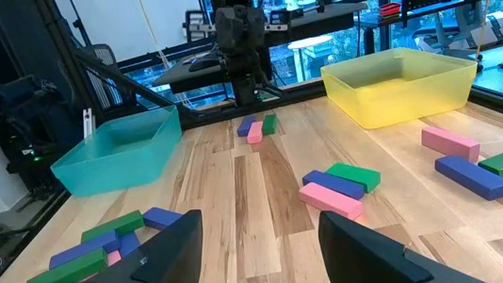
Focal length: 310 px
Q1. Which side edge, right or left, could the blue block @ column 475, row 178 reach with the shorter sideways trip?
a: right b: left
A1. a

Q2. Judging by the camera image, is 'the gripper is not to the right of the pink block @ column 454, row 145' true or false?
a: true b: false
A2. a

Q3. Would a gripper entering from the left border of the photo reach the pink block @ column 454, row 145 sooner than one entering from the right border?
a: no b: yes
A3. a

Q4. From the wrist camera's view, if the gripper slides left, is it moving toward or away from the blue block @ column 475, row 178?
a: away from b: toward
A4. a

